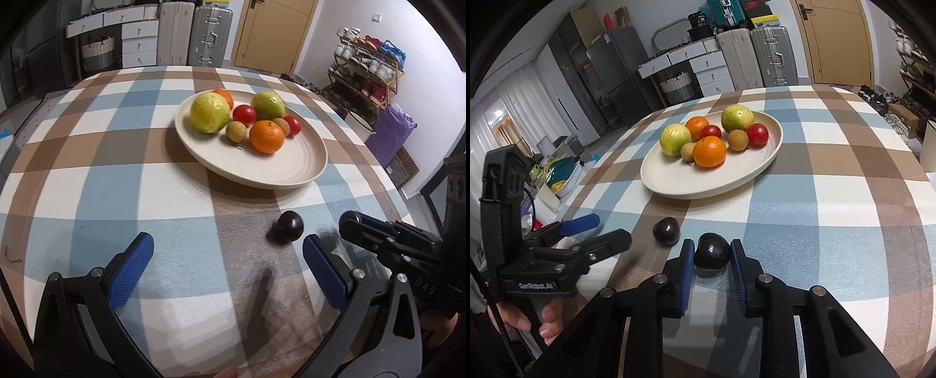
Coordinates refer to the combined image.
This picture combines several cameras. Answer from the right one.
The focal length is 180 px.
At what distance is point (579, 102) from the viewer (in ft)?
6.587

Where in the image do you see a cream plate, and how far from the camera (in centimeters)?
(673, 177), 23.3 centimeters

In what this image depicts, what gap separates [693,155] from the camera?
0.217m

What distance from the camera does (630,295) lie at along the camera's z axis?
0.068 metres

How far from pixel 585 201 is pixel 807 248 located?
0.374m

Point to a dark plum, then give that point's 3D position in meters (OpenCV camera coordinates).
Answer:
(666,230), at (-0.040, 0.026, 0.156)

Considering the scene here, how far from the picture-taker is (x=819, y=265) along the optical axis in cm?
11.1

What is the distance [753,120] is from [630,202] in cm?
20.5

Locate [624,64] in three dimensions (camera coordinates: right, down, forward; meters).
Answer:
(-0.993, -1.575, 1.418)

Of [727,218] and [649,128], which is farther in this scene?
[649,128]

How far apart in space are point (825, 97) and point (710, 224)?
0.384 m

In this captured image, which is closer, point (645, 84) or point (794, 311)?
point (794, 311)

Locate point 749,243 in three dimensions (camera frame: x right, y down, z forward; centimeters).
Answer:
(3.2, 3.4, 14.4)

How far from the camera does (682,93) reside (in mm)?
1668

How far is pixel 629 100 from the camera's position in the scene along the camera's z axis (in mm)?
1818

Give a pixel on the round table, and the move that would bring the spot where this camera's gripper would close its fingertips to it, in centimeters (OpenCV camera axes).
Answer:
(848, 203), offset (12.8, -3.5, 0.3)

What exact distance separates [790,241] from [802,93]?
0.376 meters

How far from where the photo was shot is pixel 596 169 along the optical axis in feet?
1.286

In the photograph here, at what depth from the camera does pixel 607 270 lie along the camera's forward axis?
0.552 ft

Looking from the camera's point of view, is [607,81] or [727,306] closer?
[727,306]
